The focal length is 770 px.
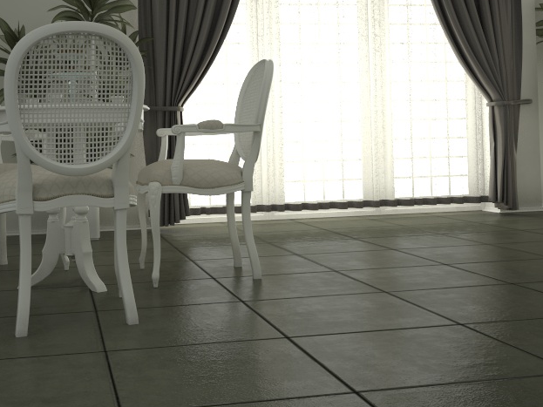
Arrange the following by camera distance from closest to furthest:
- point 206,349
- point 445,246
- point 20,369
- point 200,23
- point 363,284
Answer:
point 20,369 < point 206,349 < point 363,284 < point 445,246 < point 200,23

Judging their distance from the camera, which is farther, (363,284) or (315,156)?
(315,156)

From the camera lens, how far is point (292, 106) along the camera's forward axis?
245 inches

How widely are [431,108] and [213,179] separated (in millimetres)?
3474

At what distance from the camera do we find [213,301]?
3.17 m

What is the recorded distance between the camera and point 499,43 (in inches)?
255

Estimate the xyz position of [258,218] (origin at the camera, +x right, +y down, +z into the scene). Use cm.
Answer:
(-11, 12, 655)

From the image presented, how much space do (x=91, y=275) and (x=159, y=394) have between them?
1.55 m

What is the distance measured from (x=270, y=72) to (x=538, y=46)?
4.43m

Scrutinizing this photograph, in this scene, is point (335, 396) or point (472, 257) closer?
point (335, 396)

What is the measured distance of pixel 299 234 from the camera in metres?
5.46

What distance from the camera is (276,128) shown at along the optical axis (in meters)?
6.23

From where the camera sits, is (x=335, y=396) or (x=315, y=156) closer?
(x=335, y=396)

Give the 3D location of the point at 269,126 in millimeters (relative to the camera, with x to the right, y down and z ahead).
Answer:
(-14, -617, 6188)

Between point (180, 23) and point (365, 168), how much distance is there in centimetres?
198

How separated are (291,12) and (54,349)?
4339mm

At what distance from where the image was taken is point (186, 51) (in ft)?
19.2

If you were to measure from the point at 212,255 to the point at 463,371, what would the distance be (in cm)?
246

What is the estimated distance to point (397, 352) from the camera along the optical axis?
2.37 meters

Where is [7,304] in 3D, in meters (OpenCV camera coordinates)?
(-1.09, 0.42, 3.14)

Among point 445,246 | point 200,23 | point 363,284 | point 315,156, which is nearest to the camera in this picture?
point 363,284

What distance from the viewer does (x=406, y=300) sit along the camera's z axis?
3.14 m

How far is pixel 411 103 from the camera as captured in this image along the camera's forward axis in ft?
21.3
